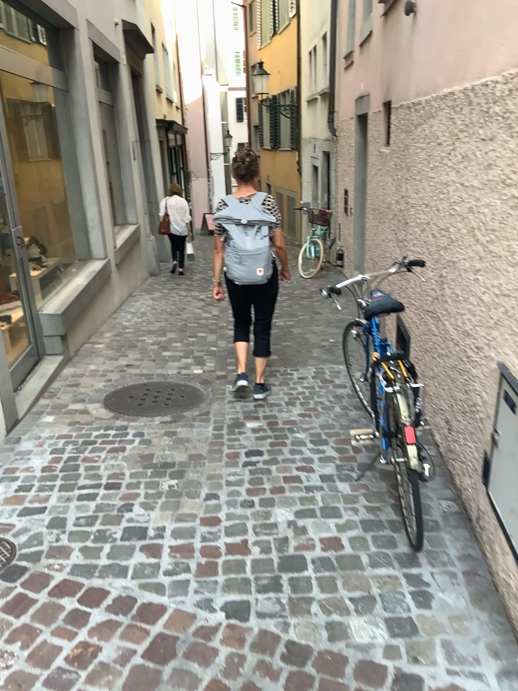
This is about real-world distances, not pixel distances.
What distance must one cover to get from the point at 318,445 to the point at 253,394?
0.86 metres

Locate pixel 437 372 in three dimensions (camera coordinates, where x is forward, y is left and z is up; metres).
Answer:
(2.92, -0.91, -0.18)

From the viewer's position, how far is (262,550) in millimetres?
2232

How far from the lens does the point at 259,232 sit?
352 cm

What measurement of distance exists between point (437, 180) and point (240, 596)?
2.18 meters

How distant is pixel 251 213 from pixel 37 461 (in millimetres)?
1834

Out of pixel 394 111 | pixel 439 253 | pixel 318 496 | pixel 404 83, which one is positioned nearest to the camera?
pixel 318 496

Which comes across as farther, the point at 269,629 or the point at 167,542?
the point at 167,542

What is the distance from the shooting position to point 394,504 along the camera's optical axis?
252cm

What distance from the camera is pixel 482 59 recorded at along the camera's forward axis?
2133 millimetres

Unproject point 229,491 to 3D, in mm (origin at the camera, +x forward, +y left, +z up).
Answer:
(2662, 132, -708)

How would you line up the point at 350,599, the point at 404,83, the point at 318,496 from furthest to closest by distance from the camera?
the point at 404,83 → the point at 318,496 → the point at 350,599

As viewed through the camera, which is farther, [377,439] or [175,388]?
[175,388]

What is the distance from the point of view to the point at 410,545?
226 centimetres

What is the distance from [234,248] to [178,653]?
7.52 ft

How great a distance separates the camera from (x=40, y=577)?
2.08 meters

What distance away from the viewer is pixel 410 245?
3.81m

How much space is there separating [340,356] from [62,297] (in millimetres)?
2429

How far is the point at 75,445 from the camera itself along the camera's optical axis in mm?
3119

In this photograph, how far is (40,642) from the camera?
1.80 meters

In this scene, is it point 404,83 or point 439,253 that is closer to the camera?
point 439,253

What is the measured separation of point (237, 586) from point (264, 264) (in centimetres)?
204

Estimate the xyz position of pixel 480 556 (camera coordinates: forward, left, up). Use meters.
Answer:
(2.18, -0.84, -0.83)
